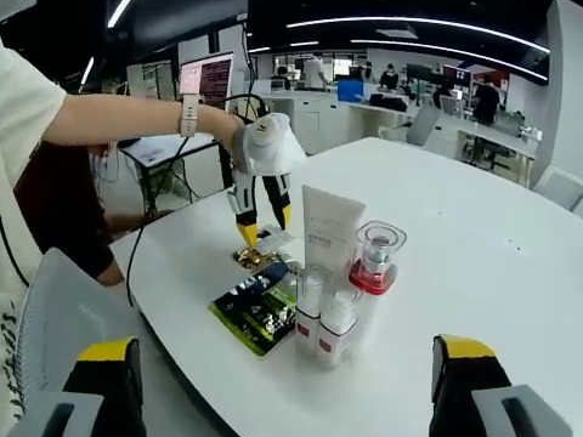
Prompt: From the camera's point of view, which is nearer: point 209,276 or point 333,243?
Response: Point 333,243.

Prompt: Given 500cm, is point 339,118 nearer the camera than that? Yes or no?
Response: Yes.

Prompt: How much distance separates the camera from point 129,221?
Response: 76.8cm.

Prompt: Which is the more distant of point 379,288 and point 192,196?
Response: Point 192,196.

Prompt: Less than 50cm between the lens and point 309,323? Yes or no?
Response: Yes.

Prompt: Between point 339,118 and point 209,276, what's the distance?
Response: 254.3cm.

